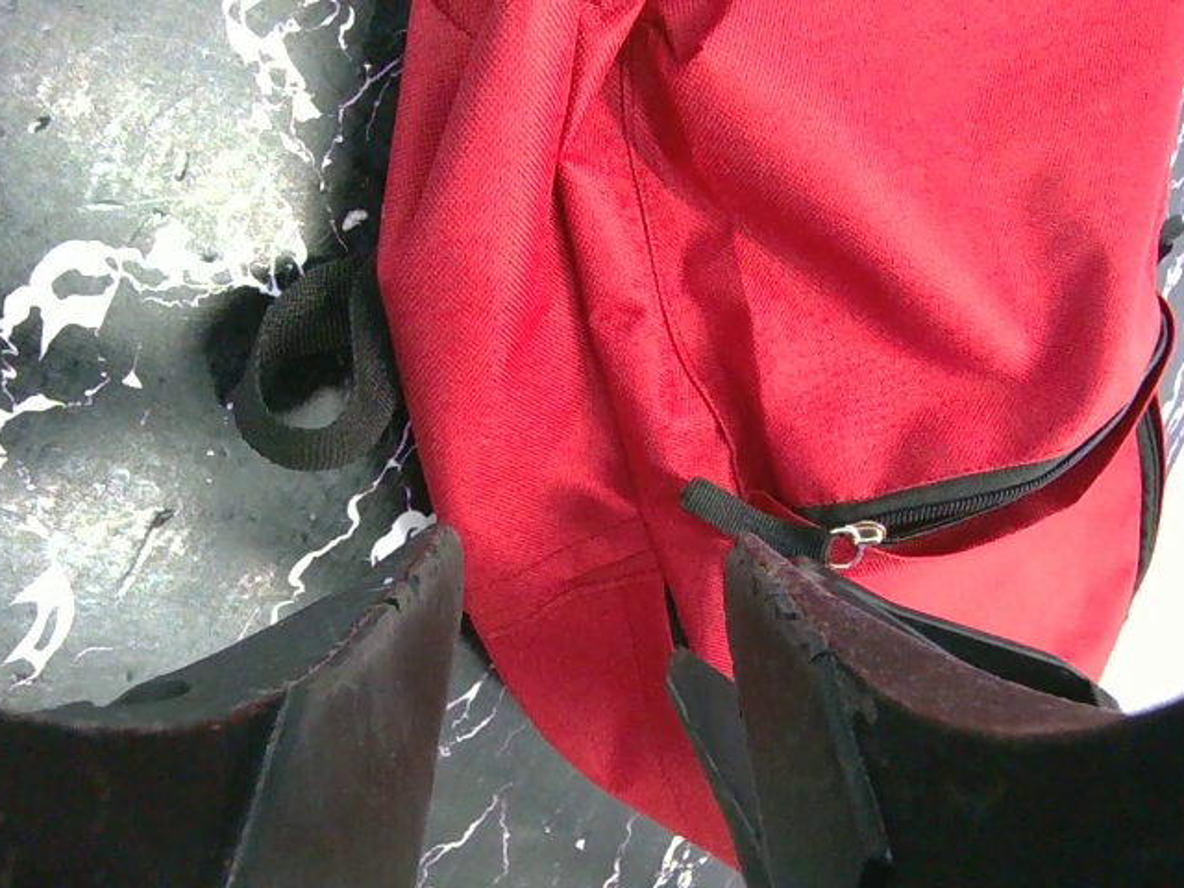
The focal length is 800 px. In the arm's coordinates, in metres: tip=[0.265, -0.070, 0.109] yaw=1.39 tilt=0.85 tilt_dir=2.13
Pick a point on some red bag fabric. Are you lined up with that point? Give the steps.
Red bag fabric: pixel (770, 222)
Where the gripper would land, going straight down: (406, 448)
Gap right in the picture ≈ 0.092 m
Gap up in the picture ≈ 0.053 m
Picture right, in the arm's axes = (cos(yaw), sin(yaw)) = (cos(1.39), sin(1.39)) = (0.180, 0.984)
Picture up, in the arm's axes = (-sin(yaw), cos(yaw)) = (-0.984, 0.180)
Move = gap right * picture right + gap up * picture up = 0.092 * (0.180, 0.984) + 0.053 * (-0.984, 0.180) = (-0.036, 0.100) m
New position = tip + move = (0.265, -0.070) + (-0.036, 0.100) = (0.229, 0.030) m
Length of the move = sqrt((-0.036)^2 + 0.100^2) = 0.106 m
Lined up (within 0.02 m)? 0.106 >= 0.02, so no
